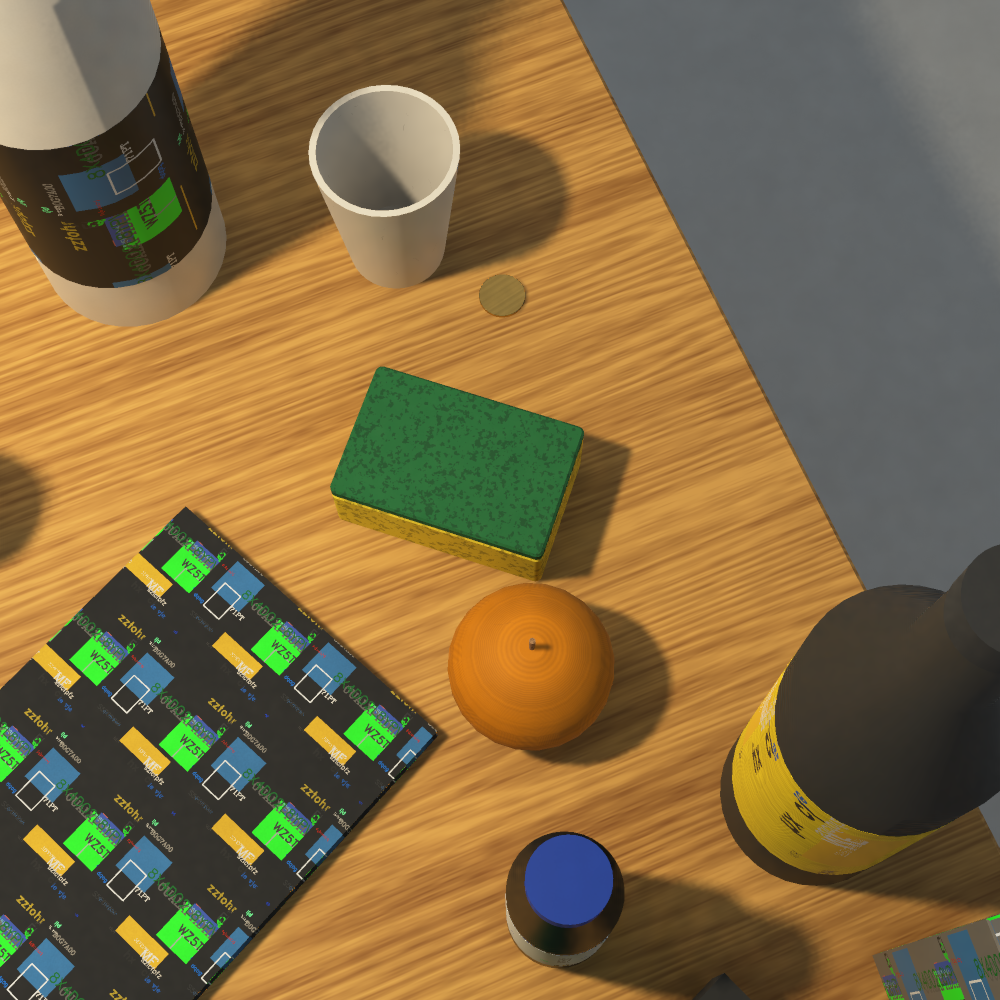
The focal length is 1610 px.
<question>How far do you reckon the coin near (x=502, y=295) is from the cup near (x=385, y=172)?</question>
<answer>roughly 0.079 m</answer>
<question>the cup near (x=385, y=172) further than 2 m from cam</question>
<answer>nope</answer>
<question>Quick one: the bottle near (x=873, y=731) or point (x=396, y=819), which is farther out from the camera?</question>
<answer>point (x=396, y=819)</answer>
<question>From the viewpoint of this shot, is the coin near (x=502, y=295) under 0.44 m away?</question>
<answer>nope</answer>
<question>Out of point (x=776, y=222) and point (x=372, y=141), which one is the farther away?</question>
<answer>point (x=776, y=222)</answer>
<question>What distance is point (x=316, y=0) from the camera at?</question>
<answer>roughly 0.822 m</answer>
<question>depth of point (x=607, y=141)</question>
<answer>roughly 0.793 m</answer>
<question>How far does point (x=388, y=797) lie from the point of view of this shot?</question>
<answer>roughly 0.687 m</answer>
